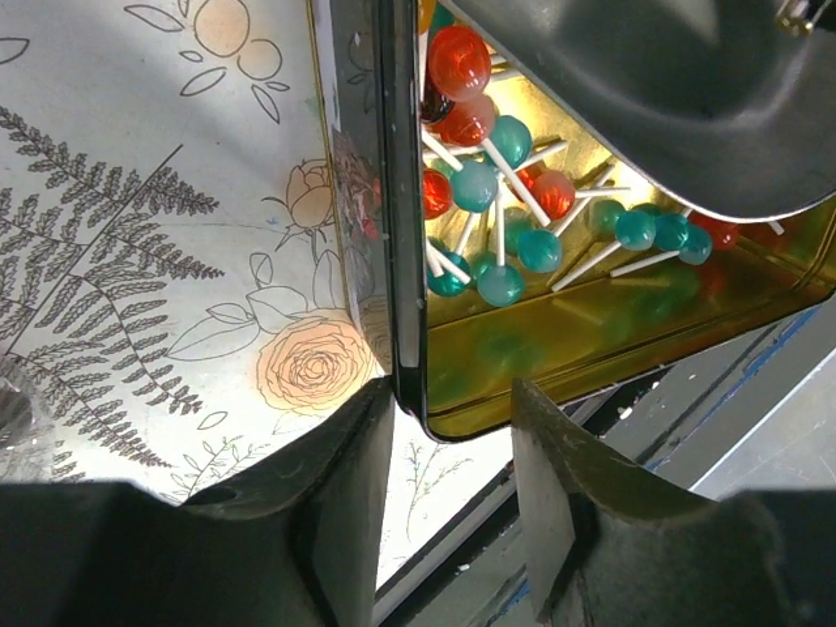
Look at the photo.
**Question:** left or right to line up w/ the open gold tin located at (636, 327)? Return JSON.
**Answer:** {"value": "right"}

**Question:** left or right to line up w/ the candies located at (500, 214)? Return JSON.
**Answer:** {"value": "right"}

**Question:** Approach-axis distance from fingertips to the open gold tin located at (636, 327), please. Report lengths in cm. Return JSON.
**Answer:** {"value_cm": 3.8}

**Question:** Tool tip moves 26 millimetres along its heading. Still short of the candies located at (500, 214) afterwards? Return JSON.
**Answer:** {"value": true}

